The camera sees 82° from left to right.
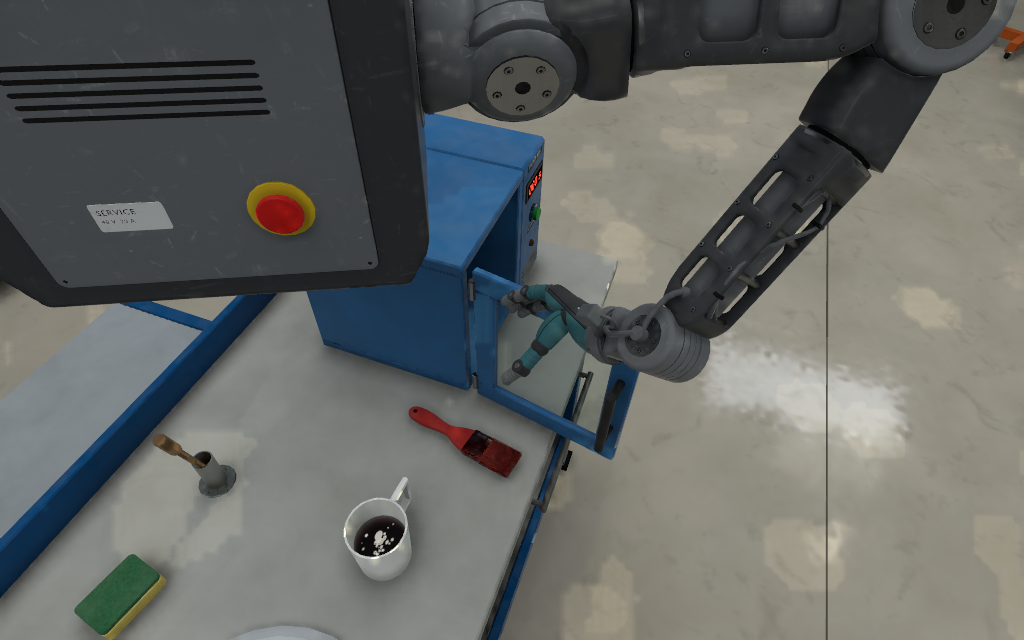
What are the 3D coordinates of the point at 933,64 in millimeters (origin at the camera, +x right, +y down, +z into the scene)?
(325, -197, 454)

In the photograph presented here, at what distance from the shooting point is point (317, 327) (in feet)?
4.026

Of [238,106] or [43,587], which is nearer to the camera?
[238,106]

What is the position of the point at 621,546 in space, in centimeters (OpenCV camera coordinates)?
(34.1, 70.6, 183.8)

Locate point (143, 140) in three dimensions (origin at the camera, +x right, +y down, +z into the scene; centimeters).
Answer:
(-23.9, -11.6, 38.2)

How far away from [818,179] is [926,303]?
260.9 cm

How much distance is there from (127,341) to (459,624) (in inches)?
34.39

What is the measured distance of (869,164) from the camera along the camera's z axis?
0.508 metres

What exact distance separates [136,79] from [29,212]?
143 mm

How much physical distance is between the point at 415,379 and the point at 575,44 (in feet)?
2.626

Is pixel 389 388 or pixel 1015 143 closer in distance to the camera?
pixel 389 388

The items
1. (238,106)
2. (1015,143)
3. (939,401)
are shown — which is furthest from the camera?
(1015,143)

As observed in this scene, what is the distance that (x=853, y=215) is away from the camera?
301.0cm

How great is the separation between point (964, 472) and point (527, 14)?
2.357 meters

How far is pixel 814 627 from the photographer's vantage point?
169.2 cm

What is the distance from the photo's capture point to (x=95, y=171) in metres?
0.394

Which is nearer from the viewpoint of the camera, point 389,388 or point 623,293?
point 389,388

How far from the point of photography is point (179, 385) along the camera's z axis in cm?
108.3

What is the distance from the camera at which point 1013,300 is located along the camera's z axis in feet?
8.584

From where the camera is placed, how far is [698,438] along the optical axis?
210.6 cm

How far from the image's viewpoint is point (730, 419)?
7.096ft

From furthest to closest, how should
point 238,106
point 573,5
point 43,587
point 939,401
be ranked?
1. point 939,401
2. point 43,587
3. point 573,5
4. point 238,106

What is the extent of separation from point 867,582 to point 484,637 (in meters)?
1.179
